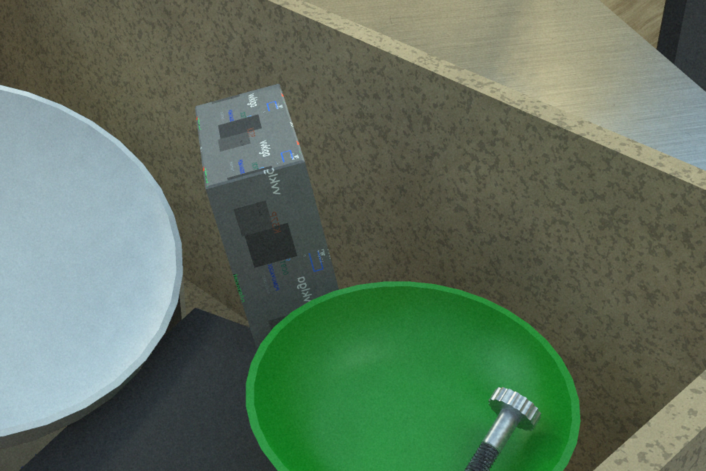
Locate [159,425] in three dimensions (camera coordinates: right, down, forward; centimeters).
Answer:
(-7.7, 7.5, 44.9)

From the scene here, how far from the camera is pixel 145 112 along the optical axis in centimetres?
67.9

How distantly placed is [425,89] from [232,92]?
0.476 feet

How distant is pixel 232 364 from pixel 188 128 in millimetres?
219

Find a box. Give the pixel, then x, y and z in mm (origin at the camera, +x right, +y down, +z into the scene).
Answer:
(263, 206), at (-35, -11, 443)

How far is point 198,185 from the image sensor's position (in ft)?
2.196

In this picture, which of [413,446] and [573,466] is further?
[573,466]

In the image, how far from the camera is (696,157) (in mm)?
873

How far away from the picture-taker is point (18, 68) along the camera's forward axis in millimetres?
778

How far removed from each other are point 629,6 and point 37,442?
1.124 meters

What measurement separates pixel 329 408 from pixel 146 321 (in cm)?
11.5

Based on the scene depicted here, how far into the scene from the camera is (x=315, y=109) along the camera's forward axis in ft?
1.839

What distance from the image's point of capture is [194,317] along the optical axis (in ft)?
1.640

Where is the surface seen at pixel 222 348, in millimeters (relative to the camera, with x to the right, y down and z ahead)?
(-56, 48, 480)

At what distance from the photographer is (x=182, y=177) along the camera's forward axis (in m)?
0.679

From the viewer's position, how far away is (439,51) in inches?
40.14

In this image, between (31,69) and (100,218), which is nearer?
(100,218)

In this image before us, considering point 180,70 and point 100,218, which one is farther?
point 180,70
